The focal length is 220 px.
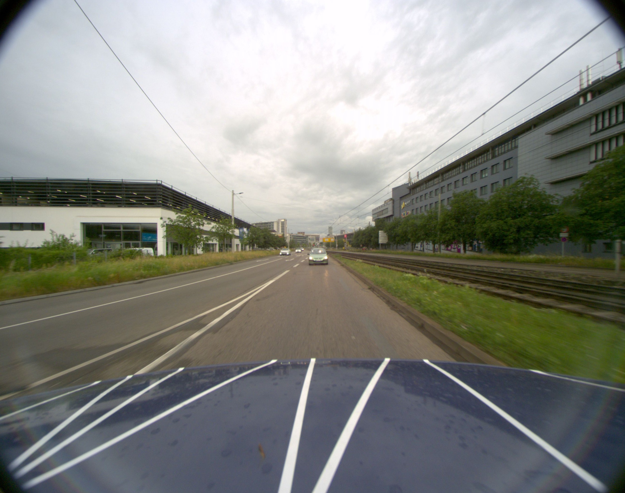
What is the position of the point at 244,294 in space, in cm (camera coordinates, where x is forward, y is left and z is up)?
(829, 263, -172)

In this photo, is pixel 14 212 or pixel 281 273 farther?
pixel 14 212

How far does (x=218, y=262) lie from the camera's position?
20.8 metres

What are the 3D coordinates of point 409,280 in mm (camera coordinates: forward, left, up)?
(7655, -3333, -1090)

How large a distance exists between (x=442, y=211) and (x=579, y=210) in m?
26.2

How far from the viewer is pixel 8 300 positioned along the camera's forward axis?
7.98 metres

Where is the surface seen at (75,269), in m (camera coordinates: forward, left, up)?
(11.56, 12.56, -1.10)

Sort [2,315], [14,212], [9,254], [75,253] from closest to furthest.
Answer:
[2,315] < [9,254] < [75,253] < [14,212]

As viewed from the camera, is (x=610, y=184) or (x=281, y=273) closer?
(x=281, y=273)

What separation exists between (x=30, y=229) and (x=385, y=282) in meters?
54.3

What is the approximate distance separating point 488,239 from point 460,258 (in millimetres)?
4304

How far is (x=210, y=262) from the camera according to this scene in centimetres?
2134

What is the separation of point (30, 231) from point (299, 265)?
1795 inches

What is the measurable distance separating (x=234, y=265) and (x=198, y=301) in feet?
50.3

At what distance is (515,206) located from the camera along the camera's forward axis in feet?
80.6

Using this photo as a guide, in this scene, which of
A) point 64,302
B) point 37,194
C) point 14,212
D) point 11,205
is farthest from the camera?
point 37,194

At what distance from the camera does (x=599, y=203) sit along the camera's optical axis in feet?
65.1

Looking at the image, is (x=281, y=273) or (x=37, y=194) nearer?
(x=281, y=273)

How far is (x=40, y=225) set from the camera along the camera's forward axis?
35.7 meters

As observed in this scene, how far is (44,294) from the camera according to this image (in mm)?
8763

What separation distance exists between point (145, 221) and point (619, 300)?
46.3m

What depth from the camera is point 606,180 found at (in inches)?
708

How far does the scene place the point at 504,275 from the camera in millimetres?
11583
